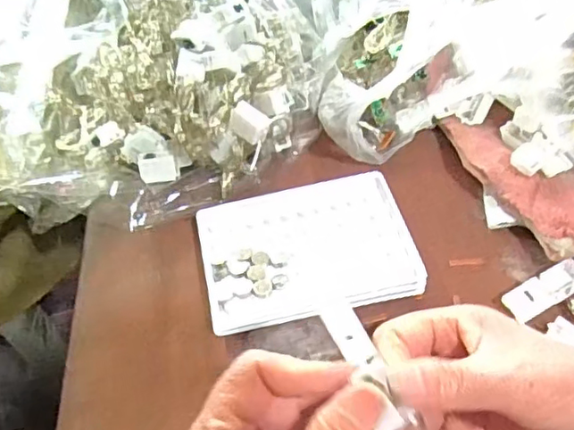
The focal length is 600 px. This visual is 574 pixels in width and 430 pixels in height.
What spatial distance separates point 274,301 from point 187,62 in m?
0.184

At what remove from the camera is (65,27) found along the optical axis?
0.539 meters

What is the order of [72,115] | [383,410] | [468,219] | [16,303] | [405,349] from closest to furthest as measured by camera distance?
[383,410] < [405,349] < [468,219] < [72,115] < [16,303]

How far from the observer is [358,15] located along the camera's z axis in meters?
0.428

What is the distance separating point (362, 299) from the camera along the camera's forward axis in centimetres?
36.1

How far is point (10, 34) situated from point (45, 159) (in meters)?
0.165

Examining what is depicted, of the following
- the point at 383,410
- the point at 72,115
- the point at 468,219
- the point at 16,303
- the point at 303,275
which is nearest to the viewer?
the point at 383,410

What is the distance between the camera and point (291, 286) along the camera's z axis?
362 millimetres

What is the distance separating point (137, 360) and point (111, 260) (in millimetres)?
82

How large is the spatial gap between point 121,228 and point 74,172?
53mm

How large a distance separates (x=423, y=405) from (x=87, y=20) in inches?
18.51

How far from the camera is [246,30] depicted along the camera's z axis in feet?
1.520

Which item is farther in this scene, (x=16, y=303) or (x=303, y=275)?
(x=16, y=303)

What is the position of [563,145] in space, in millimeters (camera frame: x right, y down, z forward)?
(181, -45, 385)

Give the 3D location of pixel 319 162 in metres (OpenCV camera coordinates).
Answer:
(0.024, -0.040, 0.455)

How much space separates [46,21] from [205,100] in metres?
0.214

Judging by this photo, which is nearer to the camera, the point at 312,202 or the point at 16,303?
the point at 312,202

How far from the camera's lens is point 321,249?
381 mm

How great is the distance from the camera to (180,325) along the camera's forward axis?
14.68 inches

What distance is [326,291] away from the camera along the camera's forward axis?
1.184ft

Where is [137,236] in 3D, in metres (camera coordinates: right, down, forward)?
(-0.103, 0.015, 0.420)

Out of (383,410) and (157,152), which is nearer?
(383,410)

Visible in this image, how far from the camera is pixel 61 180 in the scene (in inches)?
16.76
